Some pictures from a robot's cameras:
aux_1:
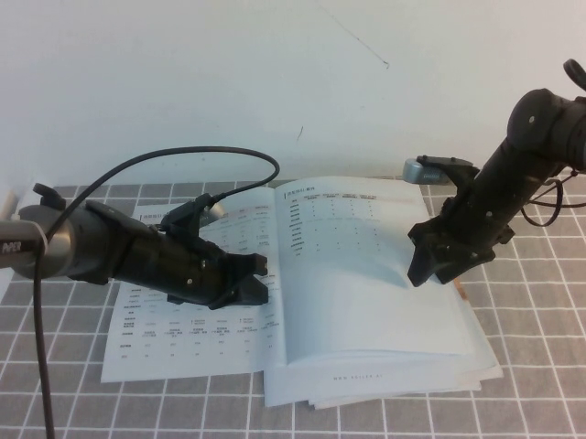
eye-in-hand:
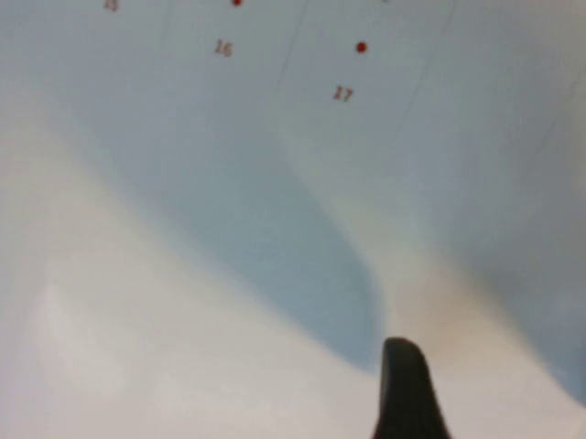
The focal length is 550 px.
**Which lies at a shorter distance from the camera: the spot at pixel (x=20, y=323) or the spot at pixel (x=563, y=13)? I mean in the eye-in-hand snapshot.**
The spot at pixel (x=563, y=13)

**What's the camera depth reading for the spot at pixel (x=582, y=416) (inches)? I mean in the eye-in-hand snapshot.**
4.8 in

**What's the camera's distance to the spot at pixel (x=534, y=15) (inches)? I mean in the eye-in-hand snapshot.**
4.1 in

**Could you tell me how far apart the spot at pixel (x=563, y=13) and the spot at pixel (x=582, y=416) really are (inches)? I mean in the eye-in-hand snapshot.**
3.3 in

